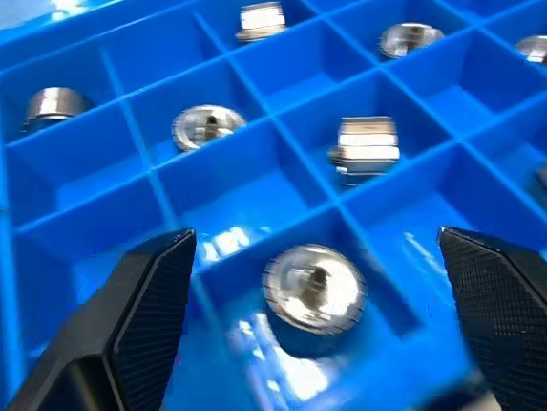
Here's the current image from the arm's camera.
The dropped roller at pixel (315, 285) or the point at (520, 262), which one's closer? The point at (520, 262), it seems.
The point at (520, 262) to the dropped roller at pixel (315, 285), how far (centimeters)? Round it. Straight line: 7 centimeters.
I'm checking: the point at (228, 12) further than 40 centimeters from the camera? no
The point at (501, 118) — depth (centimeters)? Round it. The point at (501, 118) sits about 16 centimeters away.
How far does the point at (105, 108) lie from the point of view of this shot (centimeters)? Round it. About 17 centimeters from the camera.
